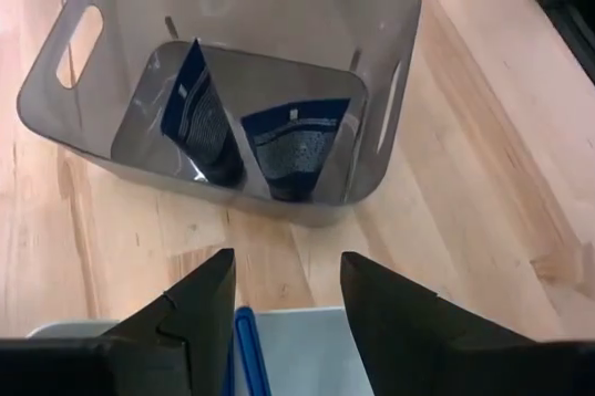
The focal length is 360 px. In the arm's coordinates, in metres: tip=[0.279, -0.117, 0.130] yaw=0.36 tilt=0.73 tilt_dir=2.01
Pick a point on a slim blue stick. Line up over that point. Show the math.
Slim blue stick: at (244, 354)
Where the gripper would land: (286, 306)
Gap right in the image ≈ -0.021 m
Gap up in the image ≈ -0.027 m
Image right, in the arm's axes = (cos(yaw), sin(yaw)) = (cos(0.36), sin(0.36)) = (0.936, 0.352)
Image up, in the arm's axes = (-sin(yaw), cos(yaw)) = (-0.352, 0.936)
Move = gap right * image right + gap up * image up = -0.021 * (0.936, 0.352) + (-0.027) * (-0.352, 0.936) = (-0.010, -0.033) m
New position = tip + move = (0.279, -0.117) + (-0.010, -0.033) = (0.269, -0.150) m
Length of the move = sqrt((-0.010)^2 + (-0.033)^2) = 0.034 m
Lined up before moving (within 0.02 m)? 0.034 >= 0.02, so no
